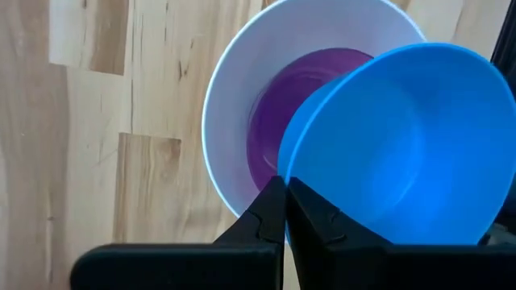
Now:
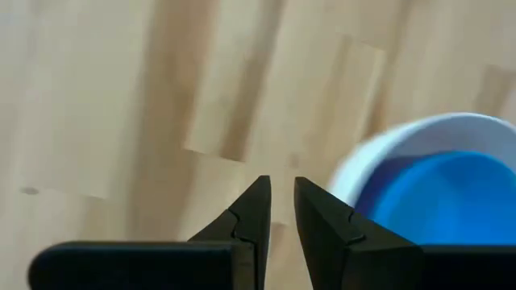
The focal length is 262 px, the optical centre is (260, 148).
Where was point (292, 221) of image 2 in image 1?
[189, 135]
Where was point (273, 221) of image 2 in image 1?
[169, 136]
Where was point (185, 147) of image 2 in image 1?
[51, 60]
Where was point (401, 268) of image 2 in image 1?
on the gripper
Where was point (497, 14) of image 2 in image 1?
out of view
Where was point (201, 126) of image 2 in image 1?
[65, 35]
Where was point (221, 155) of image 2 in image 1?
[95, 68]
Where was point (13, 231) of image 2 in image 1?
out of view
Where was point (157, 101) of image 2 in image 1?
out of view
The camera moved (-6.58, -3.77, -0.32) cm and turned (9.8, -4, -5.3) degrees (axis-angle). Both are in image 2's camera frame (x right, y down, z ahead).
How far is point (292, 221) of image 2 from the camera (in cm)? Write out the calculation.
Same point in image 1: (189, 135)
Lens distortion: small
Corrected for the turn = (189, 135) rotated by (-9.8, 4, 5.3) degrees = (207, 174)
Disparity in x = 207 - 292 = -85 px
Pixels from centre = 207 - 260 = -53 px
Depth = (focal length · move right - pixels from centre · move ahead) / disparity = (262 · (-6.58) - (-53) · (-0.32)) / (-85) = (-1723.96 - 16.96) / (-85) = -1740.92 / (-85) = 20.5 cm
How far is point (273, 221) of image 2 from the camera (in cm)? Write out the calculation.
Same point in image 1: (169, 136)
Lens distortion: small
Corrected for the turn = (169, 136) rotated by (-9.8, 4, 5.3) degrees = (188, 173)
Disparity in x = 188 - 273 = -85 px
Pixels from centre = 188 - 260 = -72 px
Depth = (focal length · move right - pixels from centre · move ahead) / disparity = (262 · (-6.58) - (-72) · (-0.32)) / (-85) = (-1723.96 - 23.04) / (-85) = -1747 / (-85) = 20.6 cm
